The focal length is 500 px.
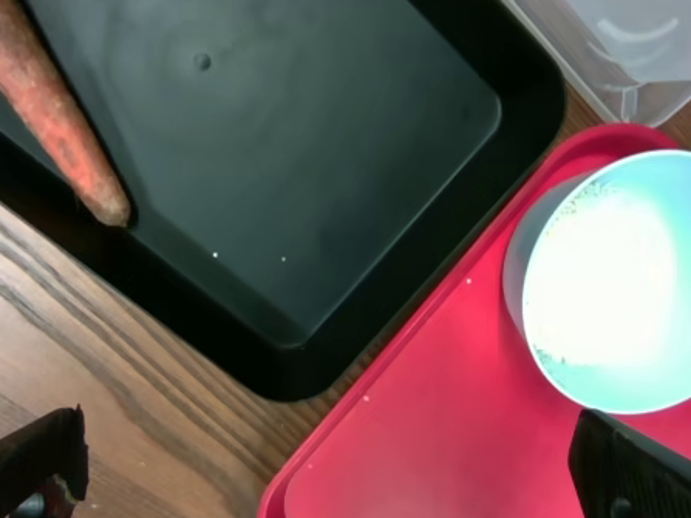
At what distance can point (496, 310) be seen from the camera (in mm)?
263

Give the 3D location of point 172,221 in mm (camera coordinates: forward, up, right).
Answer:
(233, 17, -81)

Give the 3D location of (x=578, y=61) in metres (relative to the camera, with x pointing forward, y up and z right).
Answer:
(0.240, 0.094, 0.111)

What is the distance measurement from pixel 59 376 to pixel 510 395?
0.234 m

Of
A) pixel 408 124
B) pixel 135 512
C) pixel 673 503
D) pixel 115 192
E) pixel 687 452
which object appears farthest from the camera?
pixel 687 452

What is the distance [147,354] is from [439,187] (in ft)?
0.546

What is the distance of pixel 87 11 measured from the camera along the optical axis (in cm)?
21.0

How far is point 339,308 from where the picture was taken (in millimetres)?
252

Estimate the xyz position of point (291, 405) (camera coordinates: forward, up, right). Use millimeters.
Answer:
(262, -77, -29)

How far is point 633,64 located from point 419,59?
104mm

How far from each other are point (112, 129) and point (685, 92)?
0.273 meters

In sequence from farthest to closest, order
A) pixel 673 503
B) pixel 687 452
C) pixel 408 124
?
pixel 687 452 → pixel 408 124 → pixel 673 503

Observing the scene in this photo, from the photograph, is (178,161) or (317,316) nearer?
(178,161)

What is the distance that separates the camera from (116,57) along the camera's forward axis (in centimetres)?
21.6

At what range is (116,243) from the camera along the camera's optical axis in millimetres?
224

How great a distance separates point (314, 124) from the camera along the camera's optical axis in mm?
233

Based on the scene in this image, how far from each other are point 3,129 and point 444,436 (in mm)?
263

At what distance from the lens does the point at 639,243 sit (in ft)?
0.847

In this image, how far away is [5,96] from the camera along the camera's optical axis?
212mm

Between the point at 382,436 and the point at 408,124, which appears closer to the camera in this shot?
the point at 408,124

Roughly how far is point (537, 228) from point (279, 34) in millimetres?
143

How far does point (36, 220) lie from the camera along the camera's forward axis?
19.3 centimetres

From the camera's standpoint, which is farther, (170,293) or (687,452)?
(687,452)
